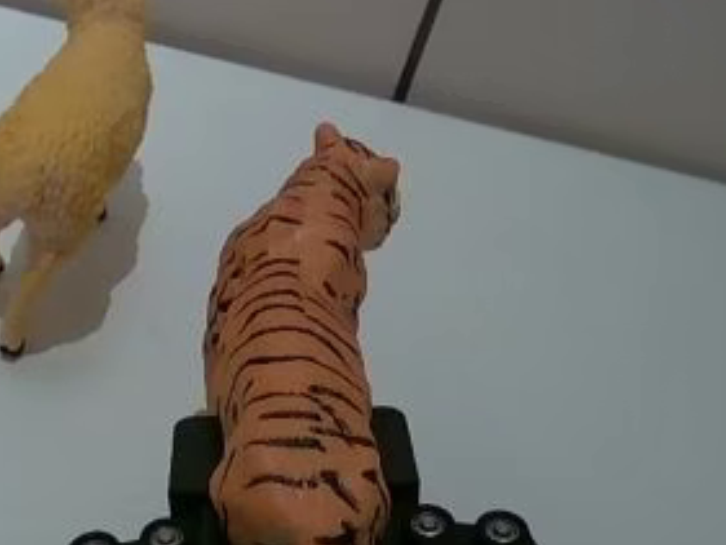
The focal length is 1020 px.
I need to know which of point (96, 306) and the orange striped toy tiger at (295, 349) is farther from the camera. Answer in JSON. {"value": "point (96, 306)"}
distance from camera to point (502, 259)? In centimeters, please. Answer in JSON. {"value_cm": 32.8}
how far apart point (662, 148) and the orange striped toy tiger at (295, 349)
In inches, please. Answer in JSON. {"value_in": 11.3}
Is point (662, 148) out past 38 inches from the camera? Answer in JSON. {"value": false}
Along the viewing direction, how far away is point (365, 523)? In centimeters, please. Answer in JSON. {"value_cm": 14.7}
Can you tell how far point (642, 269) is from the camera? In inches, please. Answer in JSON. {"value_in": 13.7}
